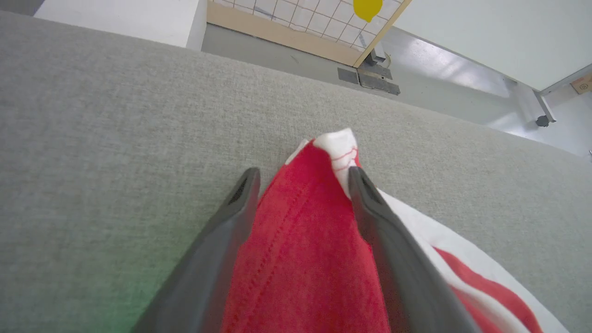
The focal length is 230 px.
I need to know: is point (459, 277) over 20 centimetres from the camera?
Options: Yes | No
No
Could you check if point (464, 30) is closer to the camera than 200 centimetres?
Options: No | Yes
Yes
Is point (516, 249) less than 10 centimetres from the camera?
Options: Yes | No
No
Where along the depth axis is point (146, 196), counting from the camera?
Options: 9.2 centimetres | 14.2 centimetres | 6.0 centimetres | 3.9 centimetres
9.2 centimetres
depth from camera for point (237, 317)
Options: 8.3 centimetres | 4.2 centimetres
8.3 centimetres
Tell me which of point (182, 15) and point (188, 199) is more distant from the lens.
Options: point (182, 15) | point (188, 199)
point (182, 15)
Measure the straight-line distance from point (459, 277) to point (237, 317).
Options: 23.0 centimetres | 45.4 centimetres | 11.7 centimetres
11.7 centimetres
